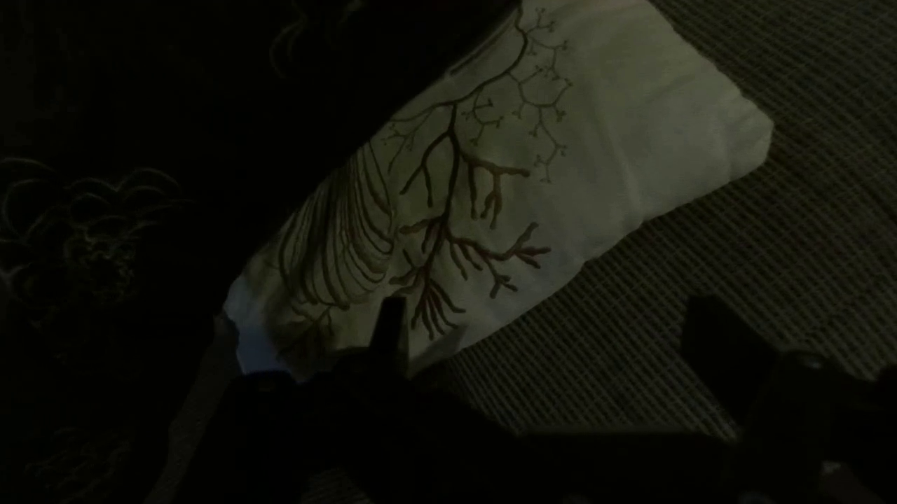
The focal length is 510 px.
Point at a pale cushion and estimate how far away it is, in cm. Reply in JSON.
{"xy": [595, 140], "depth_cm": 26.8}
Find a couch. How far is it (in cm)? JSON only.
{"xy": [770, 231], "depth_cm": 28.1}
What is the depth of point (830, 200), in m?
0.275
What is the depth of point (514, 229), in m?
0.281
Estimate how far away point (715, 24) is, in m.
0.325
